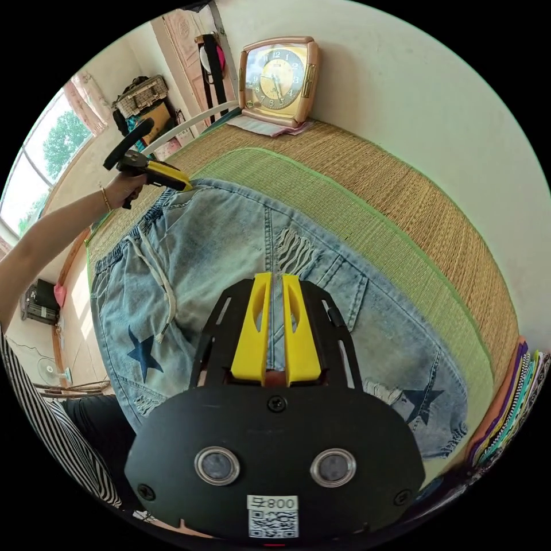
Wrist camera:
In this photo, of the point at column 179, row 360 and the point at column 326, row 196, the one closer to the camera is the point at column 179, row 360.
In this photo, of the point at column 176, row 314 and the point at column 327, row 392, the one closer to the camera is the point at column 327, row 392.
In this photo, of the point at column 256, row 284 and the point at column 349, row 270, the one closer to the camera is the point at column 256, row 284.
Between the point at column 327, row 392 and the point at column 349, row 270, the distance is 0.15 m.
